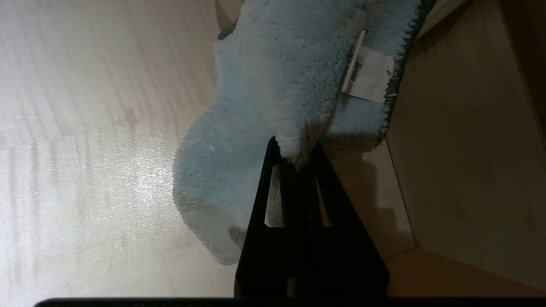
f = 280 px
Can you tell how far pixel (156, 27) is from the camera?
about 297 mm
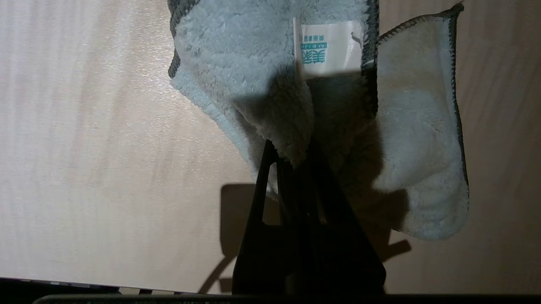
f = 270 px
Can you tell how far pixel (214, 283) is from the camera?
about 201 mm
